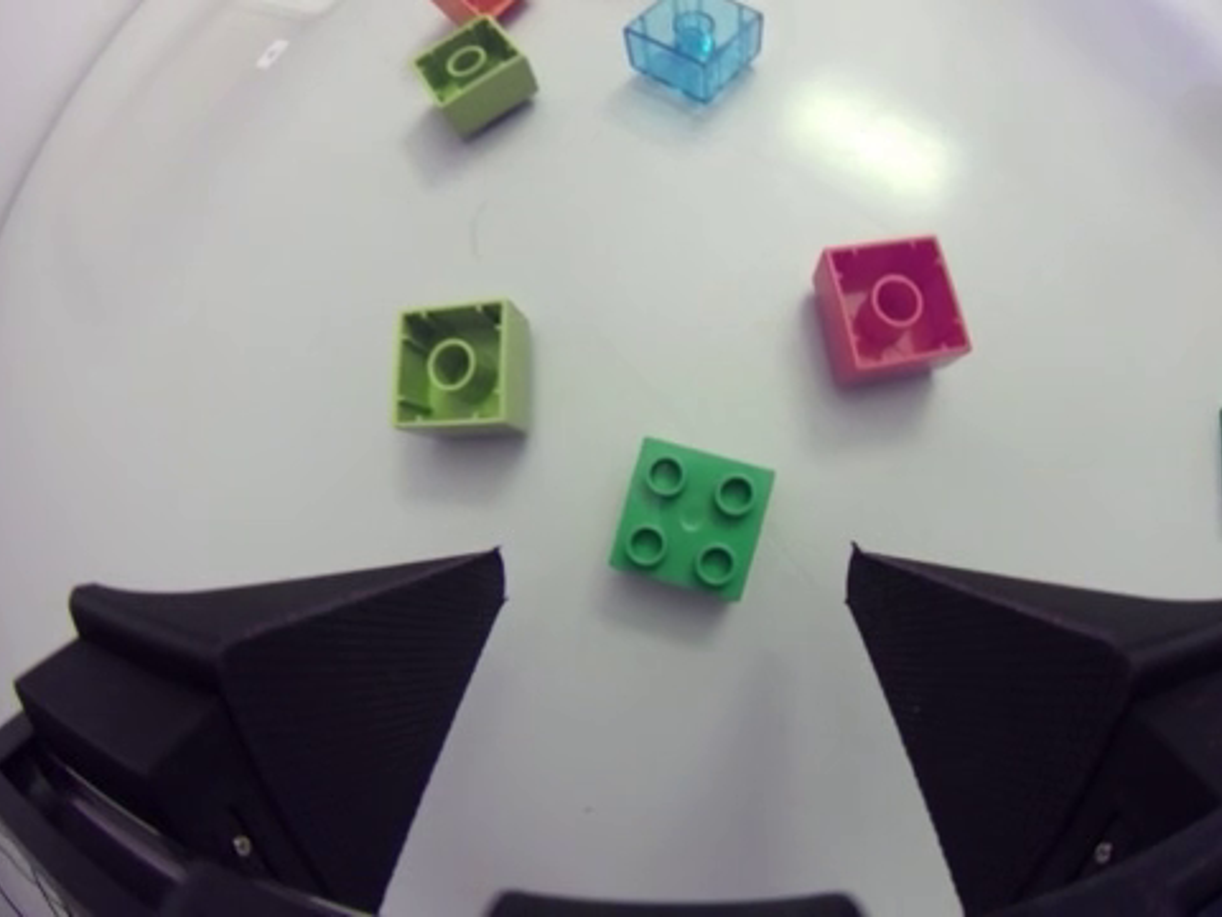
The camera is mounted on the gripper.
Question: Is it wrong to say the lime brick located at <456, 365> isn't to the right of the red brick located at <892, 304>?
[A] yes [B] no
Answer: B

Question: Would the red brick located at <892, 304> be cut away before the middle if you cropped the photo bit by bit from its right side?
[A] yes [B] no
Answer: A

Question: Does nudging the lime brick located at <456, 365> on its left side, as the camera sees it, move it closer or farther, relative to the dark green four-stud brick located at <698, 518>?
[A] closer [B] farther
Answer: A

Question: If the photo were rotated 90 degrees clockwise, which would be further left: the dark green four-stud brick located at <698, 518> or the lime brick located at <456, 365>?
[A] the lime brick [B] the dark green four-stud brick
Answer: B

